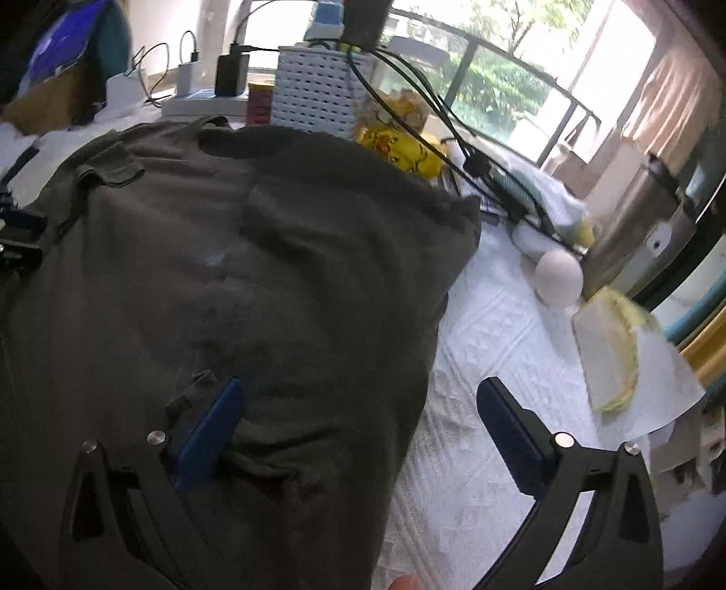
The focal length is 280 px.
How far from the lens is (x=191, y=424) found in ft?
0.223

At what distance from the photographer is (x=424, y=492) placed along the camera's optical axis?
0.103 metres

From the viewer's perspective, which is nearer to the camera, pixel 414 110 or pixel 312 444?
pixel 312 444

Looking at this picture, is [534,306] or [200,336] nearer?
[200,336]

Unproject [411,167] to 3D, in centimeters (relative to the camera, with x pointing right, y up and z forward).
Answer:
(4.8, 12.6, 24.0)

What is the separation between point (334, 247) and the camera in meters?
0.169

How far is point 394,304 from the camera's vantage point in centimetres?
15.0

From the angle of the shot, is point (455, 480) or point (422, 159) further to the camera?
point (422, 159)

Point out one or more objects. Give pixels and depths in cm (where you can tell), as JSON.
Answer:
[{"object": "steel flask", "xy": [635, 227]}, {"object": "tabletop", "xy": [481, 363], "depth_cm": 15.2}, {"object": "yellow bag", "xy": [399, 148], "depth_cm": 23.5}]

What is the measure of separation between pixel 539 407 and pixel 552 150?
1.998m

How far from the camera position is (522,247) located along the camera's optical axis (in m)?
0.232

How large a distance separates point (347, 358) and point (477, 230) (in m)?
0.145

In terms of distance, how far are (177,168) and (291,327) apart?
0.199 metres

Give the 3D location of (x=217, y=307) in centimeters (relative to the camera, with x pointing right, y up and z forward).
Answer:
(-7.2, -0.3, 12.8)

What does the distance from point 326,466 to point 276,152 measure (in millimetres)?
239

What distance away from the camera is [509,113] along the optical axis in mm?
1356

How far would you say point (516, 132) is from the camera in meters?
1.477

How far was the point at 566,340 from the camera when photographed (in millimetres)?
182
